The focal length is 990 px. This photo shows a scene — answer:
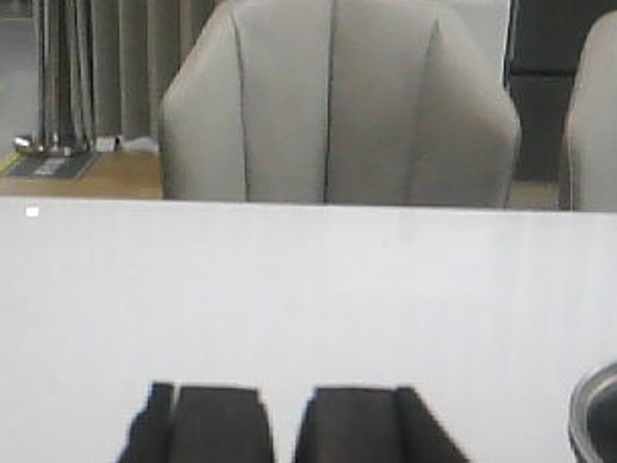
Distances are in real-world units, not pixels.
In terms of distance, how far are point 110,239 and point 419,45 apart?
66.9cm

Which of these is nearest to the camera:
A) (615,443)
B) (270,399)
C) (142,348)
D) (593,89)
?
(615,443)

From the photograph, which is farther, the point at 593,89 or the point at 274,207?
the point at 593,89

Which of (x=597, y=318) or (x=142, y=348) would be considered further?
(x=597, y=318)

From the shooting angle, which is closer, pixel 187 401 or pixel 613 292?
pixel 187 401

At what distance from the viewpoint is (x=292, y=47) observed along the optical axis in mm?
1366

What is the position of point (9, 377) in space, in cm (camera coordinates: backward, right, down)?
(-59.1, -17.9, 8.7)

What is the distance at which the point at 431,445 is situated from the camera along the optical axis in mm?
96

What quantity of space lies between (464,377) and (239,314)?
0.545 feet

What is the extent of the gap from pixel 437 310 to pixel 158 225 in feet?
0.91

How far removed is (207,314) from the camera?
2.264 feet

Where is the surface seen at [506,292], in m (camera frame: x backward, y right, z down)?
(-0.754, 0.150, 0.046)

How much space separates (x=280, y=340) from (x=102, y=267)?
7.30 inches

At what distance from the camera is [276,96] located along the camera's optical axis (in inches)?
53.36

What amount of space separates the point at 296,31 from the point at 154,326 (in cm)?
78.6

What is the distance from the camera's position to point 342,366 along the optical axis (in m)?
0.62

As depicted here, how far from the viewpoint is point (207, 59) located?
4.268 feet

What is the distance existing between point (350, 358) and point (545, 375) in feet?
0.40

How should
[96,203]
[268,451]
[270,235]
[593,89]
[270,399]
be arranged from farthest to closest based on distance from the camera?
[593,89] > [96,203] > [270,235] > [270,399] > [268,451]

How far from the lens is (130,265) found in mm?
775

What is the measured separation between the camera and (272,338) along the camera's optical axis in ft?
2.16

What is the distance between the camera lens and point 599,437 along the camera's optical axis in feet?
1.25

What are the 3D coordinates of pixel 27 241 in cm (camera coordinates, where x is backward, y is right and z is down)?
(-81.3, -23.2, 0.8)
